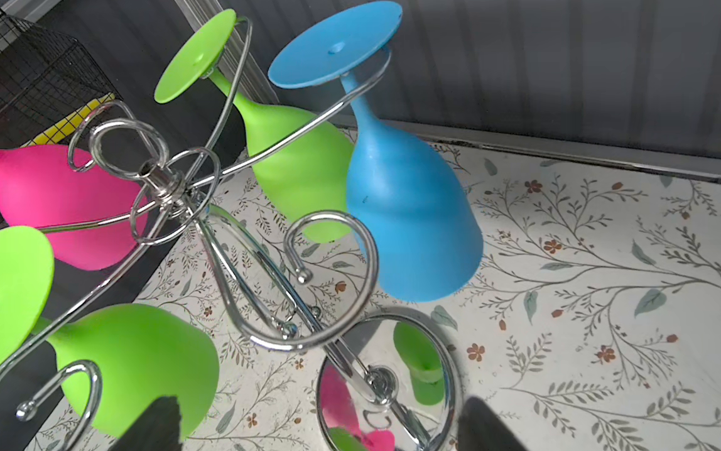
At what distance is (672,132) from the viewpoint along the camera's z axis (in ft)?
1.575

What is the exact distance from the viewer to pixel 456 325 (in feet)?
1.521

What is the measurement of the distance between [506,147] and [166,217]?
1.509 ft

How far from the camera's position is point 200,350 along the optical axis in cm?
29.5

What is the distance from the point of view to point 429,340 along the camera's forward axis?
0.446 meters

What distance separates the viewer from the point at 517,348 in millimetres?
433

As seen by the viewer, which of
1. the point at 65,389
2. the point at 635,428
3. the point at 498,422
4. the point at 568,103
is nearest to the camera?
the point at 498,422

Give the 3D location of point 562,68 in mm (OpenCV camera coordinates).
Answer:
(218, -163, 473)

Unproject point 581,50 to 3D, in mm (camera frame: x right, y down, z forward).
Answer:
(226, -171, 446)

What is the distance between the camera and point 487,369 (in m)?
0.432

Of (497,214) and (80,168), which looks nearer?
(80,168)

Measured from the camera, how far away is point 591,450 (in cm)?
37.6

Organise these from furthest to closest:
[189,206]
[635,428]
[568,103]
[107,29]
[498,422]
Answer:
[107,29]
[568,103]
[635,428]
[189,206]
[498,422]

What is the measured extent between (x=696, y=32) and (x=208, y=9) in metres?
0.641

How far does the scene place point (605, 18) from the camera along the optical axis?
408 millimetres

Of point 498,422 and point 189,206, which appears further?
point 189,206

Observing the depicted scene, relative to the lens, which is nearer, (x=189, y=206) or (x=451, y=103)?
(x=189, y=206)

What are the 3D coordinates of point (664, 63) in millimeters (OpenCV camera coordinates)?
(285, -147, 419)

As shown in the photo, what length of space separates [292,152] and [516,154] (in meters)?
0.346

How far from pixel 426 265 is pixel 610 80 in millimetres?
334

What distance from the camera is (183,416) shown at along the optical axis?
0.278 m

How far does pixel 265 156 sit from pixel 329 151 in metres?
0.123

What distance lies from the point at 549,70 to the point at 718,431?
33.1 cm
